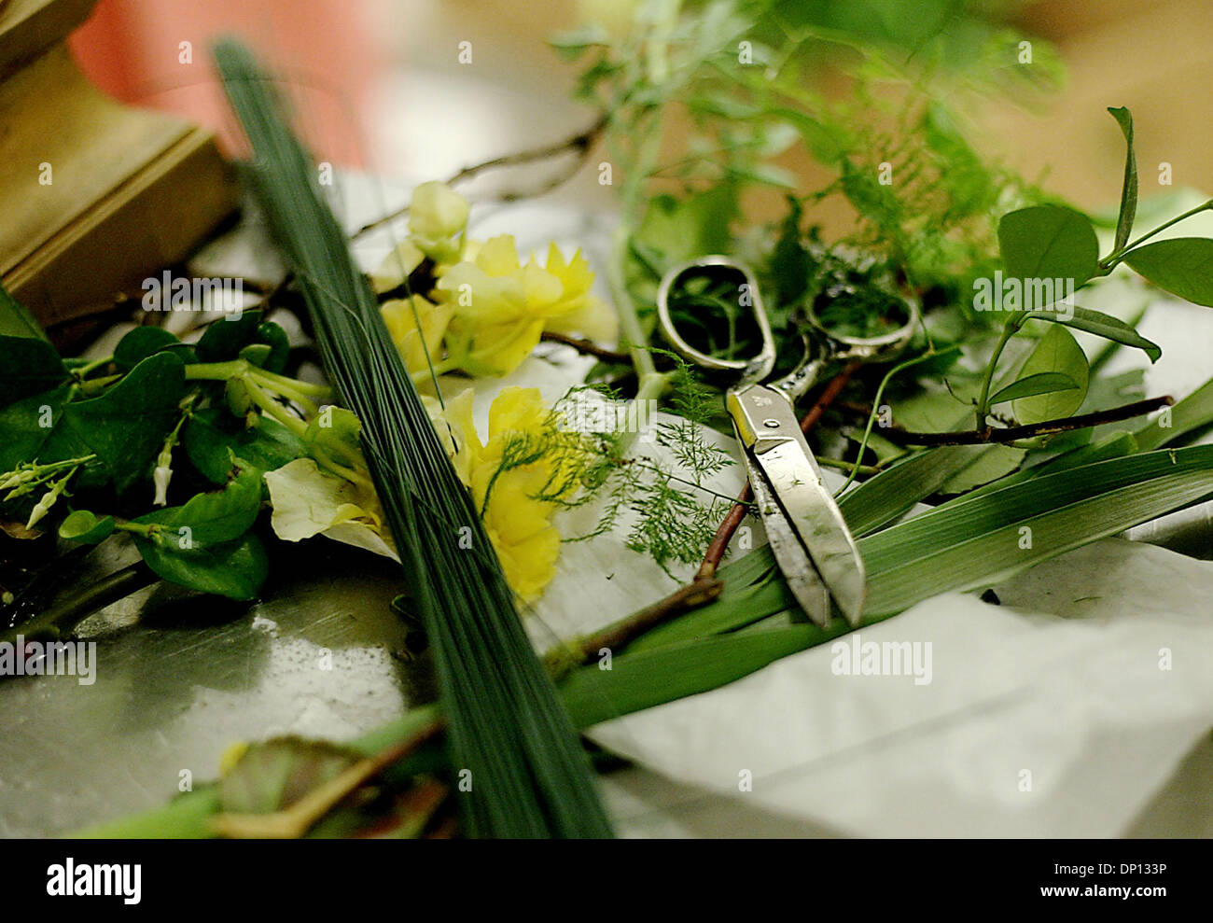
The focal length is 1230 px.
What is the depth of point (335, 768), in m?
0.371
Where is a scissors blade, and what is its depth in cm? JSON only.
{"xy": [801, 491], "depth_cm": 44.0}
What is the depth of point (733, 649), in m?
0.407
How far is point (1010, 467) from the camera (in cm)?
47.1
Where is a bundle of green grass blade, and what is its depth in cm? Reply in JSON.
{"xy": [421, 513], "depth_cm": 42.6}
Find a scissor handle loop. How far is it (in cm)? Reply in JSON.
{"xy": [702, 358], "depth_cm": 48.9}
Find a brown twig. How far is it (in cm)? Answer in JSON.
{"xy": [704, 574], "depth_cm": 42.7}
